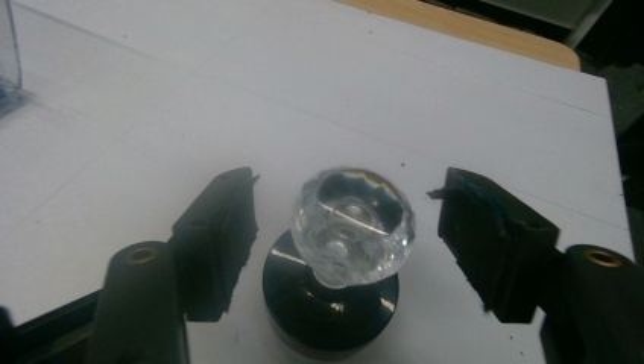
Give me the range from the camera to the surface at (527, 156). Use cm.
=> 21.0 cm from the camera.
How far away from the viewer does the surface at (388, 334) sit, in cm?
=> The depth is 13.9 cm.
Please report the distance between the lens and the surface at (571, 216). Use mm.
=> 186 mm, roughly.
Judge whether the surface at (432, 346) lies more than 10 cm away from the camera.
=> yes
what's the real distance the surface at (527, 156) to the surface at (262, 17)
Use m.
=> 0.230 m or so.
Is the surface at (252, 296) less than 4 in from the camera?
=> no
